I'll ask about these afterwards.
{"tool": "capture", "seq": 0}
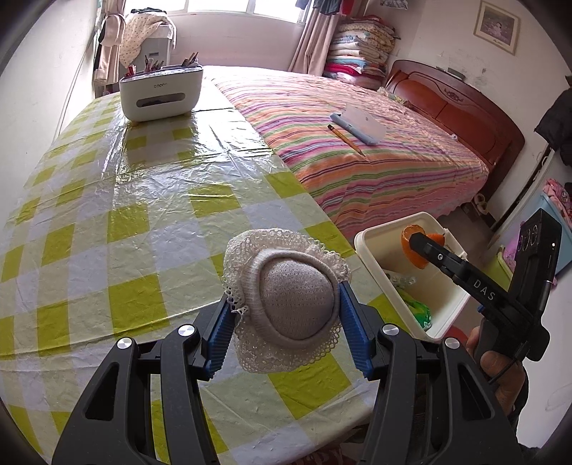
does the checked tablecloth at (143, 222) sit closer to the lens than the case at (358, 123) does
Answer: yes
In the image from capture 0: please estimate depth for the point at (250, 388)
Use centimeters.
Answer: 13.5
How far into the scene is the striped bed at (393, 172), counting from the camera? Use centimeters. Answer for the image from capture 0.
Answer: 50.4
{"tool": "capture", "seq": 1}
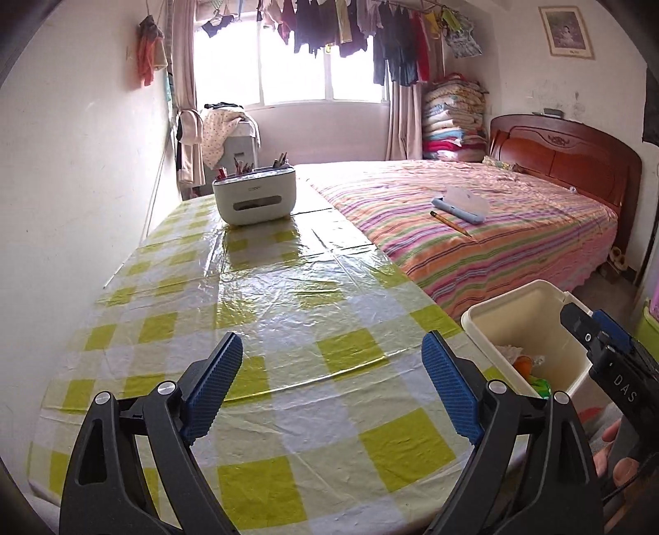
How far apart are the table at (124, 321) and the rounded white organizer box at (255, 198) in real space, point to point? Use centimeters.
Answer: 37.9
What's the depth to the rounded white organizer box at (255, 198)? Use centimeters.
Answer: 53.9
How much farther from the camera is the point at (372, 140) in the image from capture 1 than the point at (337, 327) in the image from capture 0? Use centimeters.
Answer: 263.7
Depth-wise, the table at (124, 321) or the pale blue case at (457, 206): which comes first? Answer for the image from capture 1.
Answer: table
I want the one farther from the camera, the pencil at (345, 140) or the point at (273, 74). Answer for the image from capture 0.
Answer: point at (273, 74)
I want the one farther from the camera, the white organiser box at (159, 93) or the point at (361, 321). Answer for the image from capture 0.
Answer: white organiser box at (159, 93)
